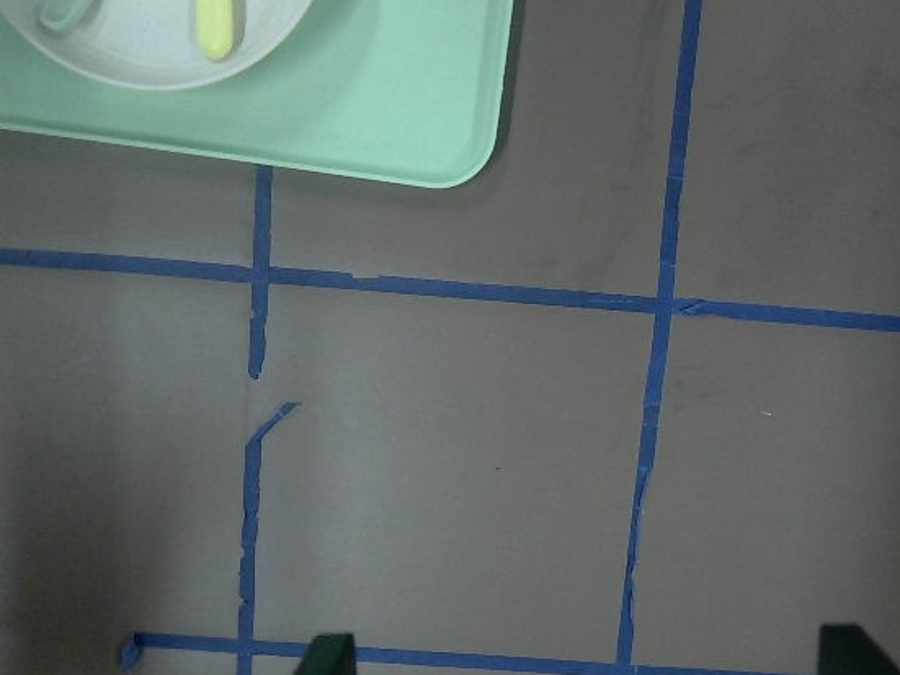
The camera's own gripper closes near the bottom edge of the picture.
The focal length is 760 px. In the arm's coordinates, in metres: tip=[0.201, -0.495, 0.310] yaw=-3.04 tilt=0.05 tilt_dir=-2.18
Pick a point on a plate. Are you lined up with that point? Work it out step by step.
Plate: at (136, 40)
Where the gripper would land: (533, 432)
Offset right in the picture ~ -0.226 m
Offset up in the picture ~ 0.237 m
Picture right, in the arm's axes = (cos(yaw), sin(yaw)) = (cos(-3.04), sin(-3.04)) = (-0.995, -0.101)
Picture up, in the arm's axes = (-sin(yaw), cos(yaw)) = (0.101, -0.995)
Move = offset right * picture right + offset up * picture up = -0.226 * (-0.995, -0.101) + 0.237 * (0.101, -0.995) = (0.249, -0.213) m
Target = tip + move = (0.201, -0.495) + (0.249, -0.213) = (0.450, -0.708) m
Length of the move = sqrt(0.249**2 + (-0.213)**2) = 0.328 m
Lined up (within 0.02 m)? 0.328 >= 0.02, so no
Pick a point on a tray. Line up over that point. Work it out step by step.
Tray: at (383, 89)
Where the gripper would land: (533, 432)
Offset right in the picture ~ -0.085 m
Offset up in the picture ~ 0.208 m
Picture right, in the arm's axes = (cos(yaw), sin(yaw)) = (cos(-3.04), sin(-3.04)) = (-0.995, -0.101)
Picture up, in the arm's axes = (-sin(yaw), cos(yaw)) = (0.101, -0.995)
Move = offset right * picture right + offset up * picture up = -0.085 * (-0.995, -0.101) + 0.208 * (0.101, -0.995) = (0.106, -0.198) m
Target = tip + move = (0.201, -0.495) + (0.106, -0.198) = (0.307, -0.693) m
Length of the move = sqrt(0.106**2 + (-0.198)**2) = 0.225 m
Lined up to begin with (within 0.02 m)? 0.225 >= 0.02, so no
